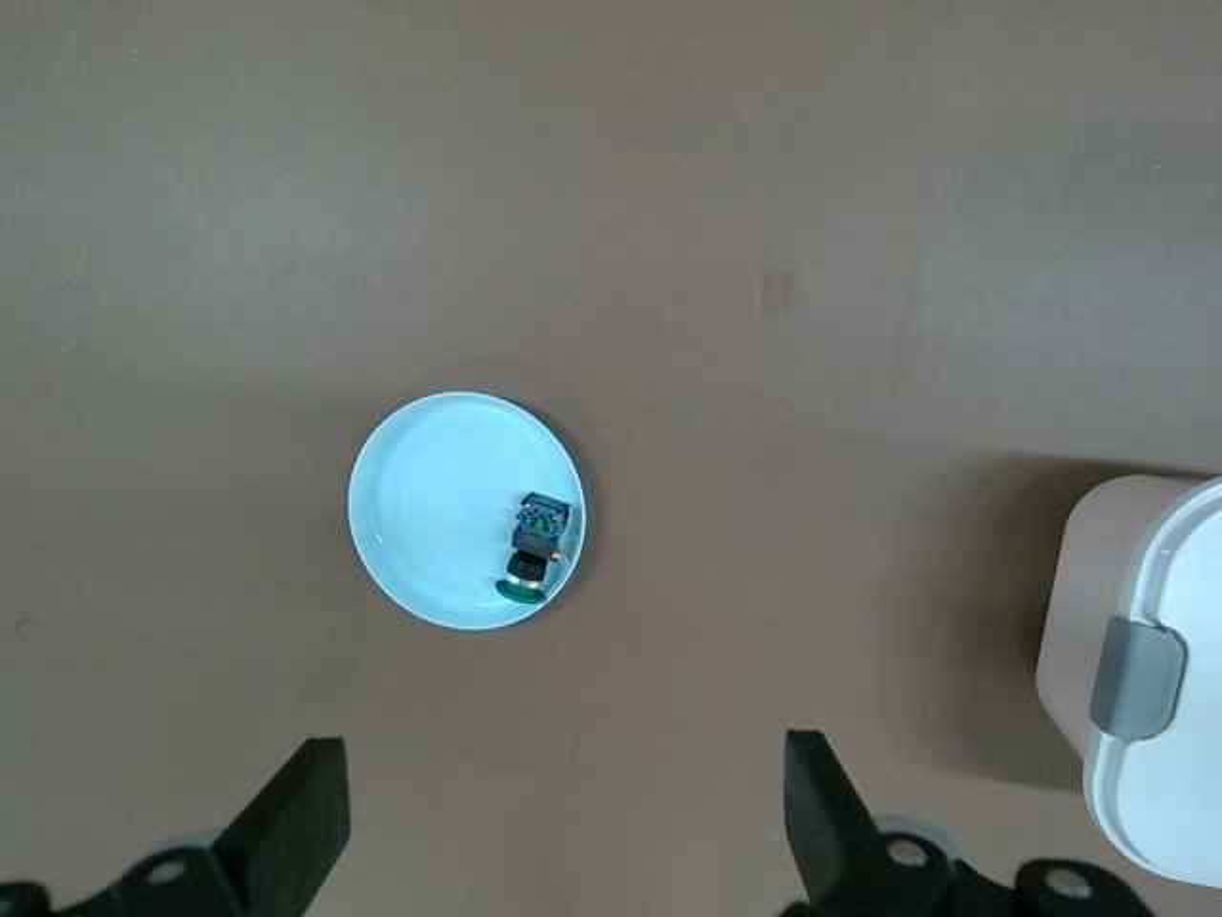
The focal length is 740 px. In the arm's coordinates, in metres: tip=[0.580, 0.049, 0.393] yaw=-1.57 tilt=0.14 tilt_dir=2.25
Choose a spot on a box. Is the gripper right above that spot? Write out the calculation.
Box: at (1159, 711)
Spot straight below the gripper: (660, 456)
Gap right in the image ~ 0.282 m
Gap up in the image ~ -0.120 m
Image right, in the arm's axes = (cos(yaw), sin(yaw)) = (cos(-1.57), sin(-1.57)) = (0.001, -1.000)
Image up, in the arm's axes = (-sin(yaw), cos(yaw)) = (1.000, 0.001)
Move = gap right * image right + gap up * image up = 0.282 * (0.001, -1.000) + (-0.120) * (1.000, 0.001) = (-0.120, -0.282) m
New position = tip + move = (0.580, 0.049) + (-0.120, -0.282) = (0.460, -0.233) m
Distance to move = sqrt((-0.120)**2 + (-0.282)**2) = 0.306 m
Lined up (within 0.02 m)? 0.306 >= 0.02, so no
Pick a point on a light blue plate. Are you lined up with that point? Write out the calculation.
Light blue plate: at (443, 480)
Spot straight below the gripper: (660, 456)
Gap right in the image ~ -0.169 m
Gap up in the image ~ -0.018 m
Image right, in the arm's axes = (cos(yaw), sin(yaw)) = (cos(-1.57), sin(-1.57)) = (0.001, -1.000)
Image up, in the arm's axes = (-sin(yaw), cos(yaw)) = (1.000, 0.001)
Move = gap right * image right + gap up * image up = -0.169 * (0.001, -1.000) + (-0.018) * (1.000, 0.001) = (-0.018, 0.169) m
New position = tip + move = (0.580, 0.049) + (-0.018, 0.169) = (0.562, 0.218) m
Distance to move = sqrt((-0.018)**2 + 0.169**2) = 0.170 m
Lined up (within 0.02 m)? 0.170 >= 0.02, so no
